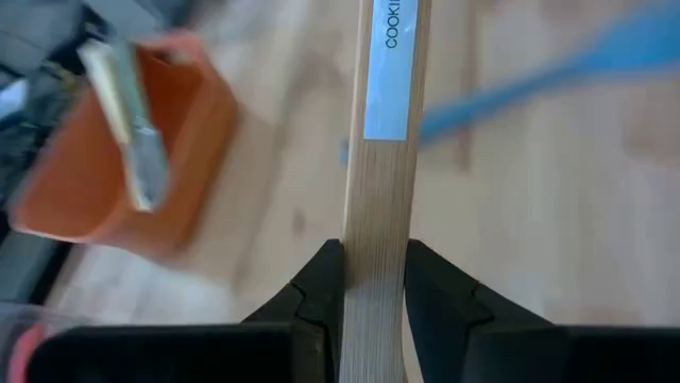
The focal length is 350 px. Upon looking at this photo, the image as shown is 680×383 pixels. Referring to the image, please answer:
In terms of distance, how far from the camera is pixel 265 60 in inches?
15.13

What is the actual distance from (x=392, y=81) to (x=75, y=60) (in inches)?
141.93

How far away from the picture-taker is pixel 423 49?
0.100 meters

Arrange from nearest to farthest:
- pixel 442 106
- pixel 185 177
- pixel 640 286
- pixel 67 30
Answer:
pixel 640 286 → pixel 442 106 → pixel 185 177 → pixel 67 30

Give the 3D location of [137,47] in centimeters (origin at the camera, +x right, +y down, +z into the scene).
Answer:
(-20.8, -14.9, 34.5)

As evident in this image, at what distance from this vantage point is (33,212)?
0.986 ft

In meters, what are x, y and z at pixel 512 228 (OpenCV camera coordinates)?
(0.106, 0.021, 0.214)

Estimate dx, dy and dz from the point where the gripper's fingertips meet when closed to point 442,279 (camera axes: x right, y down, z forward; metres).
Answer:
(0.012, 0.000, -0.032)

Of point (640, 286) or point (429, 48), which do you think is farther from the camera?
point (429, 48)

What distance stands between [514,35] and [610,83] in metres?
0.080

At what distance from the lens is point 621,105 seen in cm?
21.9

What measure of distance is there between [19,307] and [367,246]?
43.4cm

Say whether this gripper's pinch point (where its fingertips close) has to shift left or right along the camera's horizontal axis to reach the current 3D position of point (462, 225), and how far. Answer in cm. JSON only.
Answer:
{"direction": "right", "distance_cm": 6.9}

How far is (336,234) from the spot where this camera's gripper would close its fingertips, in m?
0.150

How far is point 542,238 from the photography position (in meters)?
0.205

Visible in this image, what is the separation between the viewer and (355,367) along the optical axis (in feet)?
0.343

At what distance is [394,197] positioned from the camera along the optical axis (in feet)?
0.339

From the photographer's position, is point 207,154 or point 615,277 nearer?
point 615,277

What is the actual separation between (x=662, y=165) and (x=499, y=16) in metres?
0.168

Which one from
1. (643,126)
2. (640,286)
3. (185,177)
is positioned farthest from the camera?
(185,177)

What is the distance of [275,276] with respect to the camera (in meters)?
0.264

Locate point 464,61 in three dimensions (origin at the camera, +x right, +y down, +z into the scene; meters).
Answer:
(0.100, -0.109, 0.280)

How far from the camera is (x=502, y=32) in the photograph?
0.278 metres

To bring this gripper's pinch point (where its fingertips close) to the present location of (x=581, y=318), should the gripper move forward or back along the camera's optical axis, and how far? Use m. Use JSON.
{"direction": "forward", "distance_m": 0.072}

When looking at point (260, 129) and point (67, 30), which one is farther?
point (67, 30)

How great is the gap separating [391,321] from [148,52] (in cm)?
37.1

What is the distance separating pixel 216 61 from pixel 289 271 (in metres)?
0.298
